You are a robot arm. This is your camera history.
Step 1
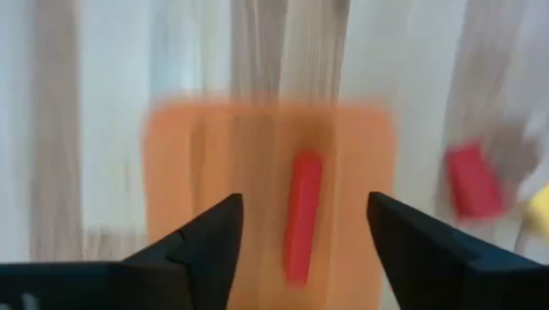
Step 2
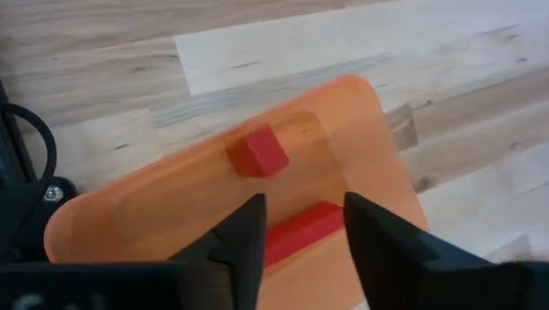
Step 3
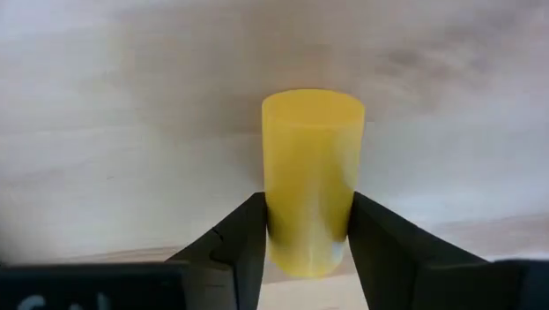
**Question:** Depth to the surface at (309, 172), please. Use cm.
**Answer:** 8.0 cm.

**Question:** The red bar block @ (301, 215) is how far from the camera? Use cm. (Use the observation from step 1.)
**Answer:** 20.5 cm.

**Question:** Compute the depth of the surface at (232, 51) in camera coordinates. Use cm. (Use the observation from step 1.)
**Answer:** 19.8 cm.

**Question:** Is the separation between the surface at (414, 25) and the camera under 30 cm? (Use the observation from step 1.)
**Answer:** Yes.

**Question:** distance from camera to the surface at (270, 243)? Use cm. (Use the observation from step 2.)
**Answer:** 19.7 cm.

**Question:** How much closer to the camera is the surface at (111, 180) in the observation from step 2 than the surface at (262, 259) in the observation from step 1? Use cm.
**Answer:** 3.5 cm.

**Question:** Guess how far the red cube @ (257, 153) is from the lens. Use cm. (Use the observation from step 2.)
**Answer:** 17.8 cm.

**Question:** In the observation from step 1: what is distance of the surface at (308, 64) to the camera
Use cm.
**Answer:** 20.5 cm.

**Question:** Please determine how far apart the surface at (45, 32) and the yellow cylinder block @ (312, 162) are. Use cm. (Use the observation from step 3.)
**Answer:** 8.6 cm.

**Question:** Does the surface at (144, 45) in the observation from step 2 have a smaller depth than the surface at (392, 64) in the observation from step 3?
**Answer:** No.

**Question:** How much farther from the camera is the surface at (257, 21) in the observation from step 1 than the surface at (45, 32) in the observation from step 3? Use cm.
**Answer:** 11.4 cm.

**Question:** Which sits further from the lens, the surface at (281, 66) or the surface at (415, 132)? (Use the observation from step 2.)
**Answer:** The surface at (415, 132).

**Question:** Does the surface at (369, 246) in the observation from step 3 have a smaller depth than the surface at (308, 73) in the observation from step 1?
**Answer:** Yes.

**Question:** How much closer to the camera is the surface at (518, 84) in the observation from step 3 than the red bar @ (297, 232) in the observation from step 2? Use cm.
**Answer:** 10.4 cm.

